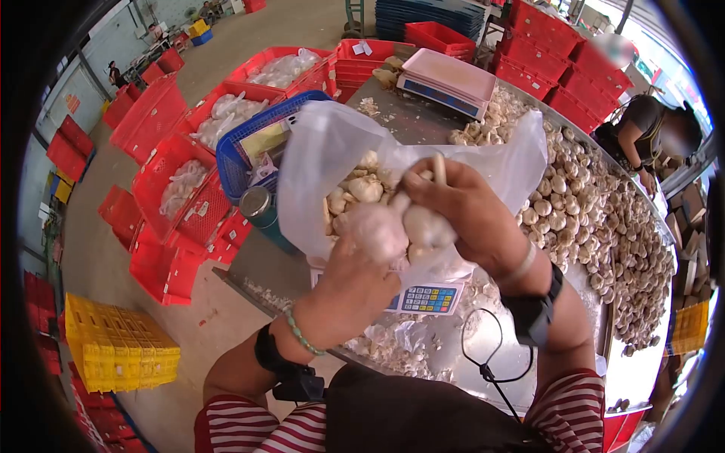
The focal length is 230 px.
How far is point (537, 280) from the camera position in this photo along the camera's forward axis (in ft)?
0.555

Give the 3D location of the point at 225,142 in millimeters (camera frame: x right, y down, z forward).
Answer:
(-383, -227, 490)

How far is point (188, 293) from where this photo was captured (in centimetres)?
125.6

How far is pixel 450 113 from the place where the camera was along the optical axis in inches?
29.55

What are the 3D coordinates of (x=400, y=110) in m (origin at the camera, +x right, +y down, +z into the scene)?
(0.108, -0.426, 0.755)

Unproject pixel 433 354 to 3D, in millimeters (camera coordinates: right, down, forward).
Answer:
(154, 308, 493)

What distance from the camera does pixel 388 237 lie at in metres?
0.185

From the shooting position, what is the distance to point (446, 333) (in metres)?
0.506

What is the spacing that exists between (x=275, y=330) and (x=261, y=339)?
0.99 inches

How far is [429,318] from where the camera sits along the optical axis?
1.724 ft

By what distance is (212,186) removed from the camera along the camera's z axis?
825 mm

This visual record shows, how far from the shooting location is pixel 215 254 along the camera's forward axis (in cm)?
97.9

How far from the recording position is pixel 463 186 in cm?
18.5
